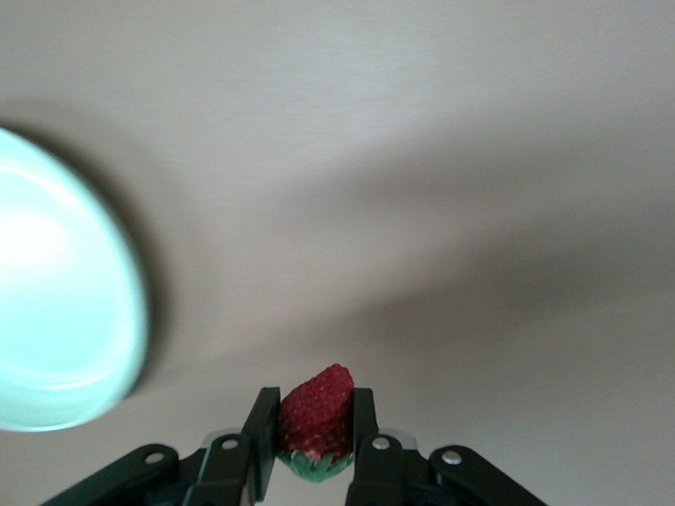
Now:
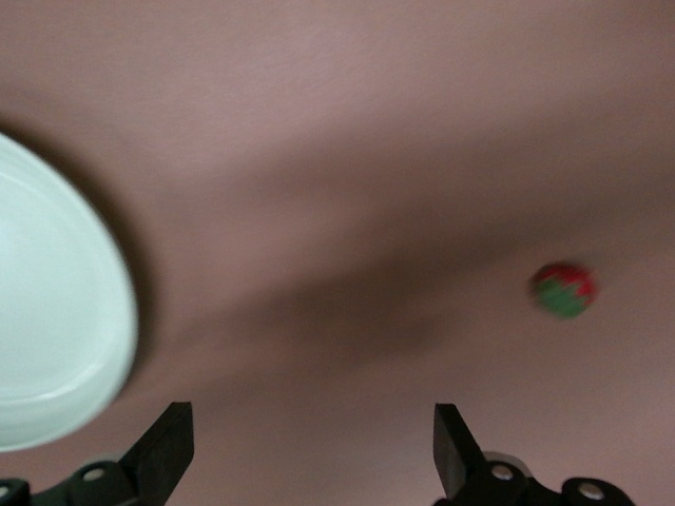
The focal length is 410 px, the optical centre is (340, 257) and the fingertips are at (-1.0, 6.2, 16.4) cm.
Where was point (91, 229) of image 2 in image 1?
[105, 229]
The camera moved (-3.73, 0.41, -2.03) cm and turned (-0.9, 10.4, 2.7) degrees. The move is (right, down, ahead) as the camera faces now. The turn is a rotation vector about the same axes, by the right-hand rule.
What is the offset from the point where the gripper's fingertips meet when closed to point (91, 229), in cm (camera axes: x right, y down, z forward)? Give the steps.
Match in image 1: (105, 229)
Lens distortion: small
Corrected for the turn = (105, 229) rotated by (0.9, -10.4, -2.7) degrees = (-8, 233)
Disparity in x = -8 − 91 = -99 px
Pixels from centre = -8 − 340 = -348 px
Depth = (focal length × move right − pixels from centre × move ahead) / disparity = (410 × (-3.73) − (-348) × (-2.03)) / (-99) = (-1529.3 − 706.44) / (-99) = -2235.74 / (-99) = 22.6 cm
Right of the camera ≈ -13.9 cm
Down from the camera ≈ -1.6 cm
From the fingertips = (right, down, depth) − fingertips = (-13.9, -1.6, 22.6) − (-1.0, 6.2, 16.4) = (-12.9, -7.8, 6.2) cm
Between the fingers? no
